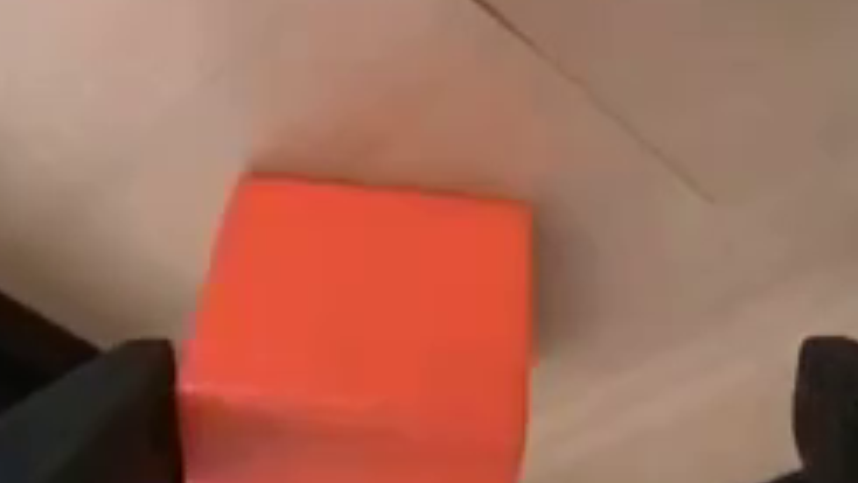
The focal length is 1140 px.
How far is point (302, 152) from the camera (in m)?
0.12
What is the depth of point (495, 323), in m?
0.11
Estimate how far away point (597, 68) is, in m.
0.11
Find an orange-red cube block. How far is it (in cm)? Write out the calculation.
Location: (351, 376)
Edge pixels: (184, 364), (522, 400)
Apparent size = √((522 - 184)² + (400 - 364)²) = 340 px
Physical size ≈ 3.1 cm
Distance = focal length · physical size / apparent size = 1140 · 3.1 / 340 = 10.4 cm
